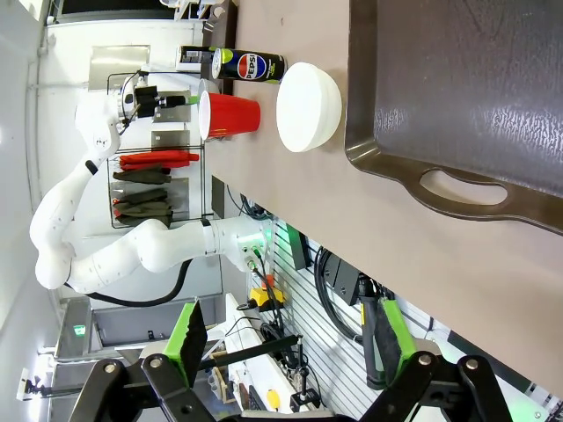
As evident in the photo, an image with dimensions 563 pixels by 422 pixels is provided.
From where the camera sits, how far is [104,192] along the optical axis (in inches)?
139.88

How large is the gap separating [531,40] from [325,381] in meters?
0.82

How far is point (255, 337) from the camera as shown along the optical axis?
1.02 meters

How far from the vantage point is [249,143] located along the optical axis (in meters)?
0.68

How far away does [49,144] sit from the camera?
10.112 ft

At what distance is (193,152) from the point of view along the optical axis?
391.5 centimetres

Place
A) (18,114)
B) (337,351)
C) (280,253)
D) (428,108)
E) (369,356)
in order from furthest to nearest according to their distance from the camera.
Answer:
(18,114)
(280,253)
(337,351)
(369,356)
(428,108)

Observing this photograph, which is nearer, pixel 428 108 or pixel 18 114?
pixel 428 108

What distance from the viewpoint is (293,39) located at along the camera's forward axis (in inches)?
18.06

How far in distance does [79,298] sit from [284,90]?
189.14 inches

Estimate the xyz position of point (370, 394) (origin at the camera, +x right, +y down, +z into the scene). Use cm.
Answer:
(18.0, 37.2, 58.8)

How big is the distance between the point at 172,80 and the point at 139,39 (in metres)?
0.74

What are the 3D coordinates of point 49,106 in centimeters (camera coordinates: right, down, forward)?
(-287.7, -135.7, 297.4)

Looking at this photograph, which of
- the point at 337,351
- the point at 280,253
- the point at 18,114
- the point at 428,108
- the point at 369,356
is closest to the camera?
the point at 428,108

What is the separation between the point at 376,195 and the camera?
0.34 meters

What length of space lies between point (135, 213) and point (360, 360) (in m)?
3.79

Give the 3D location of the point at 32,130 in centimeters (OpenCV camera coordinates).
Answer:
(-294.1, -101.5, 277.5)

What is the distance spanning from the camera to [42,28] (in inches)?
101.54

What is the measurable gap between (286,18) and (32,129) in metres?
3.80

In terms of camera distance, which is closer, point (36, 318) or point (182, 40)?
point (36, 318)

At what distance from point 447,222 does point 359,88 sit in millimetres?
166

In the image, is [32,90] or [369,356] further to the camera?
[32,90]

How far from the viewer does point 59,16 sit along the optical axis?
272.2 centimetres
